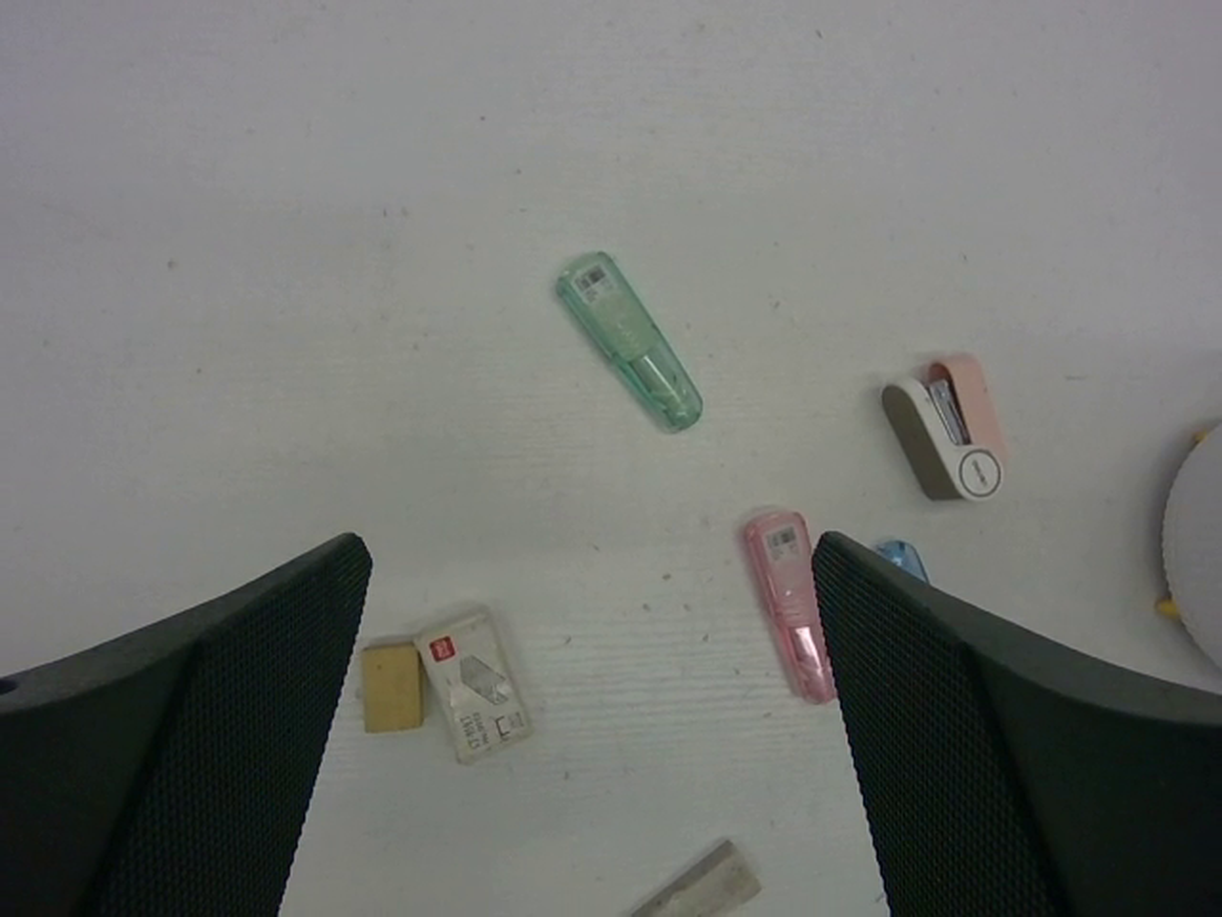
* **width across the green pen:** 0.025 meters
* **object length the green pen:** 0.085 meters
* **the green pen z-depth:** 0.314 meters
